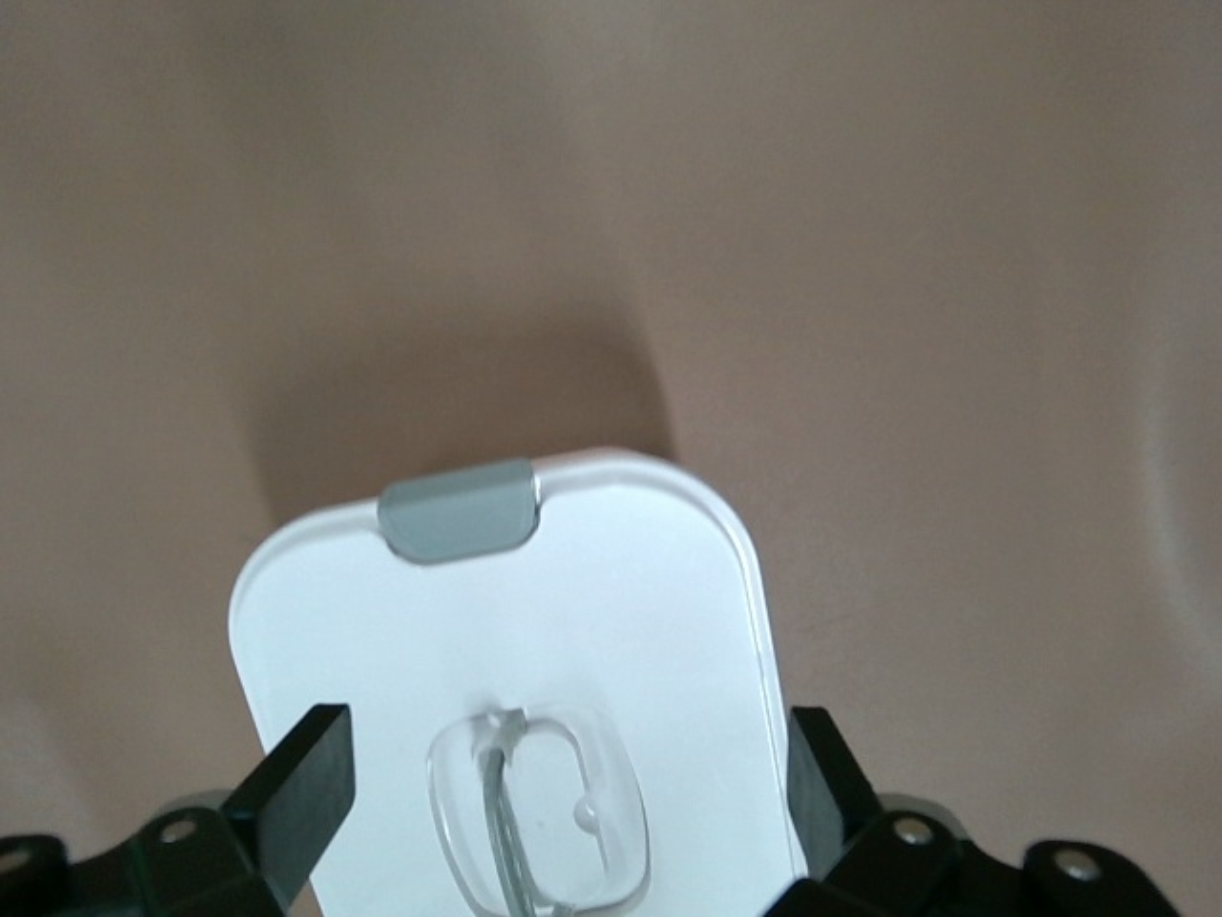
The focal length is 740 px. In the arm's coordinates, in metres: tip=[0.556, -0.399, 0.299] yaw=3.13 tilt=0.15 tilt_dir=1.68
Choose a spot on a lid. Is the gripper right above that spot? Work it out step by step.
Lid: at (573, 595)
Going straight down, the gripper lands at: (585, 534)
Gap right in the picture: about -0.006 m
Gap up in the picture: about -0.027 m
Picture right, in the arm's axes = (cos(yaw), sin(yaw)) = (cos(3.13), sin(3.13)) = (-1.000, 0.012)
Picture up, in the arm's axes = (-sin(yaw), cos(yaw)) = (-0.012, -1.000)
Move = gap right * picture right + gap up * picture up = -0.006 * (-1.000, 0.012) + (-0.027) * (-0.012, -1.000) = (0.006, 0.027) m
Goal = tip + move = (0.556, -0.399) + (0.006, 0.027) = (0.562, -0.372) m
Distance to move = sqrt(0.006^2 + 0.027^2) = 0.028 m
Lined up (within 0.02 m)? 0.028 >= 0.02, so no
